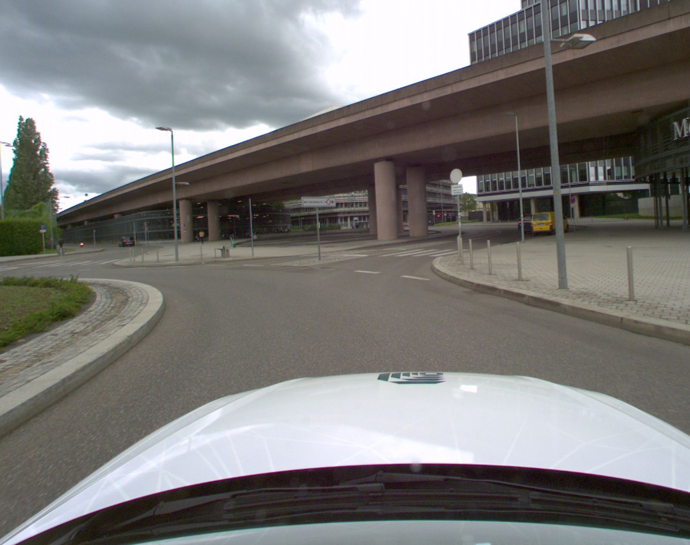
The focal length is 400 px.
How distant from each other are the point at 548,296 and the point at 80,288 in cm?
1074

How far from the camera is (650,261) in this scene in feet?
35.9

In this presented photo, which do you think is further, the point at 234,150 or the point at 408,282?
the point at 234,150

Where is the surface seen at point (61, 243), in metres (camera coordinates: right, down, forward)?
(-51.64, -6.02, 83.31)

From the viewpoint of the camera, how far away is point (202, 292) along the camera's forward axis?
1213cm

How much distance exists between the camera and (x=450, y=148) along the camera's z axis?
3283 cm

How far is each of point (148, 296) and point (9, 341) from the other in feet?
13.9

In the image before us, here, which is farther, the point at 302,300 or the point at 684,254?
the point at 684,254

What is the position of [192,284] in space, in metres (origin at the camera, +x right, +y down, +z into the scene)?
(-4.97, 0.32, 14.52)

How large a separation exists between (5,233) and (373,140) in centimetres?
4044

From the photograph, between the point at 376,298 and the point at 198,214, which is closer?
the point at 376,298

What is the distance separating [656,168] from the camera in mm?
22730

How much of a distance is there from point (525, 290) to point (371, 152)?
32.1 metres

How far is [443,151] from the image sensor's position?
3409 centimetres

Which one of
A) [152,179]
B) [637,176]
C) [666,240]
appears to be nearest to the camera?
[666,240]

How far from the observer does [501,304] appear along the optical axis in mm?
7378

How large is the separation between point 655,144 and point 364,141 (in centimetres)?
2439

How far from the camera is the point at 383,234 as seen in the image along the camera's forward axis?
3775 cm

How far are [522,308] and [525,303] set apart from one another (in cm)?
43

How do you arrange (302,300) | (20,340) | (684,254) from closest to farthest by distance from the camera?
1. (20,340)
2. (302,300)
3. (684,254)

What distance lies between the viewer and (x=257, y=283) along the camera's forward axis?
44.5ft

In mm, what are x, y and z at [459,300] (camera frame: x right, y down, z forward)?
(2341, 562, 8016)

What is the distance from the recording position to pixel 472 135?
96.4 feet
